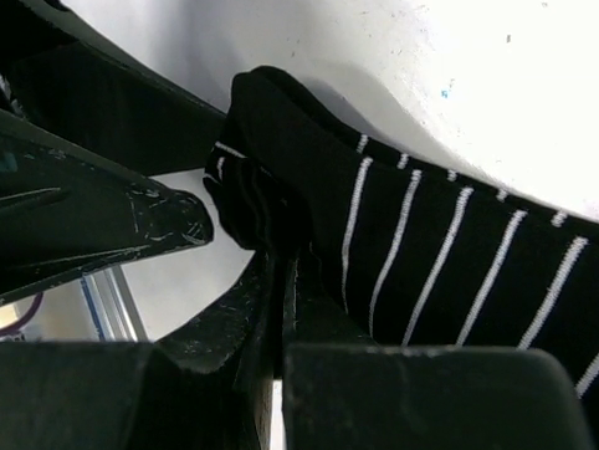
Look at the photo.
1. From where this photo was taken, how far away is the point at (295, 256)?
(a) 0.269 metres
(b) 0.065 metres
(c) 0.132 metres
c
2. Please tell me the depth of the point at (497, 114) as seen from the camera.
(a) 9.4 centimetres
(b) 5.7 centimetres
a
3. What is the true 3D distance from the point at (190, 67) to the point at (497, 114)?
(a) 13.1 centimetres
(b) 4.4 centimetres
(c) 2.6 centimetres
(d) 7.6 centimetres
a
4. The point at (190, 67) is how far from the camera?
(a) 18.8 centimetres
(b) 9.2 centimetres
a
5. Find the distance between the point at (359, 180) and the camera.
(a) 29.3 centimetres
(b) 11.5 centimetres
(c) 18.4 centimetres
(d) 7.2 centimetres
b
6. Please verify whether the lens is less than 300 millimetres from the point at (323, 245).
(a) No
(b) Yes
b
